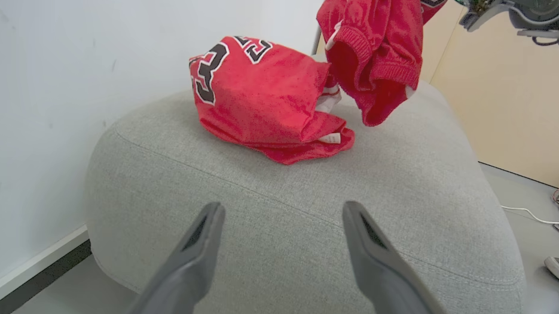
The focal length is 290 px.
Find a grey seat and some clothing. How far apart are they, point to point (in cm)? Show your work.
Grey seat: pixel (286, 311), depth ≈ 31.5 cm
Clothing: pixel (259, 83), depth ≈ 32.0 cm
Offset in the image plane ≈ 25.1 cm
Depth offset = 32.0 − 31.5 = 0.5 cm
Total distance = √(offset in the image plane² + depth offset²) = √(25.1² + 0.5²) = 25.1 cm
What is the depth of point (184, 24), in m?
0.599
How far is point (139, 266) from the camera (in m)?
0.379
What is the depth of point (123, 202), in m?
0.349
